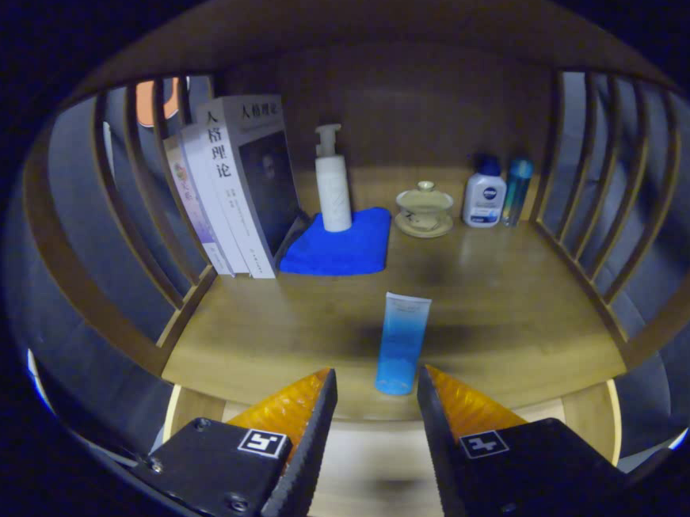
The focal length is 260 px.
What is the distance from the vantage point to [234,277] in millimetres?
335

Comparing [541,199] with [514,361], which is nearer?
[514,361]

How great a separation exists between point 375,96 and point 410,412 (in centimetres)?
41.5

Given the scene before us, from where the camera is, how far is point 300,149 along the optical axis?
34.7 centimetres

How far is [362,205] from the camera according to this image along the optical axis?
0.409 m

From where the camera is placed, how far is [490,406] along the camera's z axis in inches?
3.10

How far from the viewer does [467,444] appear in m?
0.052

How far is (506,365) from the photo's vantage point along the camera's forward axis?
0.573ft

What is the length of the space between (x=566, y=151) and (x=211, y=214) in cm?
48.4

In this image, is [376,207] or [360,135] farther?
[376,207]

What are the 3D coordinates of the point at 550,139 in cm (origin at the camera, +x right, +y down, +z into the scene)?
(30.6, -22.4, 25.3)

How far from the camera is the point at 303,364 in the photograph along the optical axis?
0.213m

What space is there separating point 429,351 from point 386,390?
0.204ft

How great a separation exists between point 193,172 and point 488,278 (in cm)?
37.3

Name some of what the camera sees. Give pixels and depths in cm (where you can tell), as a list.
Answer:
- open drawer (376, 458): 15.6 cm
- slatted side rail (120, 213)
- white bottle (485, 198): 33.1 cm
- blue tube (402, 343)
- blue cloth (341, 248): 33.1 cm
- pump bottle (333, 180): 33.6 cm

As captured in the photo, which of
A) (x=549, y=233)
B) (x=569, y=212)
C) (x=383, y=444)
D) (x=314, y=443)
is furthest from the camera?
(x=549, y=233)

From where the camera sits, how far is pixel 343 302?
0.903 ft

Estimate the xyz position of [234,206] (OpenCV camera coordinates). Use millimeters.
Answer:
(-122, -65, 254)
